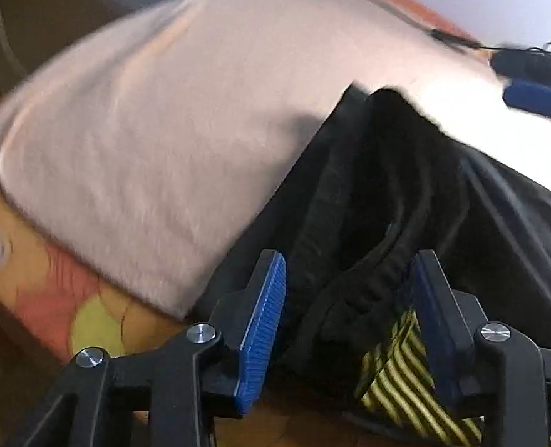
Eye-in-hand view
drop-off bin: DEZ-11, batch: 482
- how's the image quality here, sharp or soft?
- It's fairly soft and a bit blurry, with little fine detail in the fabric.
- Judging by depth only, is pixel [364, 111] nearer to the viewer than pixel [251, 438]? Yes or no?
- no
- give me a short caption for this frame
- Gripper over dark fabric on a bed-like surface
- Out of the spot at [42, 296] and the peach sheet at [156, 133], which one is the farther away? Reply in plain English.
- The peach sheet is further.
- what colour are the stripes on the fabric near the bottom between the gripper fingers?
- yellow and black
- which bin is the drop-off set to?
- DEZ-11
